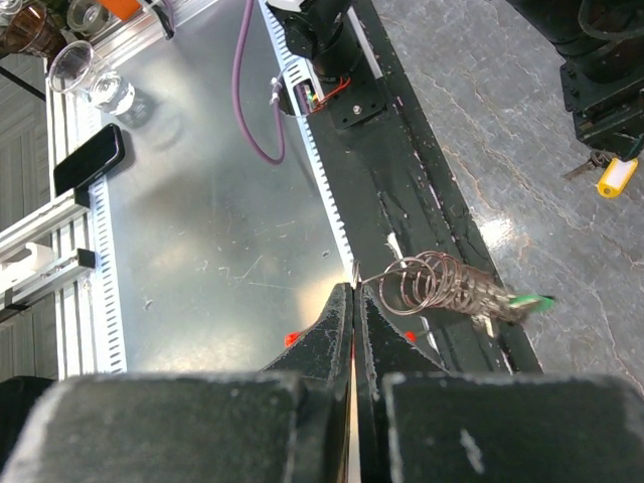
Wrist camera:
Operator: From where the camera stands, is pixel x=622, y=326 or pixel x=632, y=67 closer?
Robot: pixel x=632, y=67
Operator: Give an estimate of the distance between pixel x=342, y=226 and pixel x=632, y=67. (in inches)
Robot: around 12.6 in
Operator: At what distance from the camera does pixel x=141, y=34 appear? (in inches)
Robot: around 31.3 in
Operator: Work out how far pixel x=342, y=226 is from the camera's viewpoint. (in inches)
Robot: around 20.4 in
